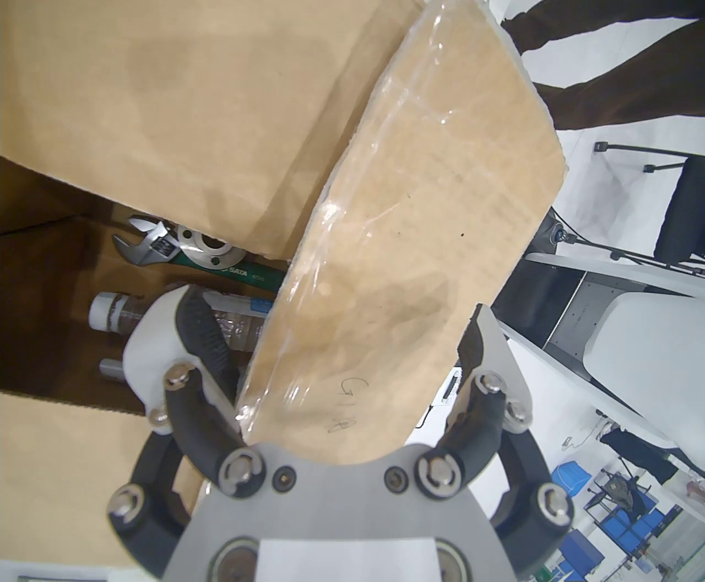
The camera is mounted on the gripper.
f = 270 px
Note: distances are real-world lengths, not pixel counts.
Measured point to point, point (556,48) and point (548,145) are 142.3 cm apart.
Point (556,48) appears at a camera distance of 92.2 cm.
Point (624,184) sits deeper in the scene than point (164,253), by 114.1 cm.
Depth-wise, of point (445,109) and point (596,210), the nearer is point (445,109).
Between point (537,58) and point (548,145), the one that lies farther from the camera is point (537,58).
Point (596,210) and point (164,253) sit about 194.5 cm from each other.
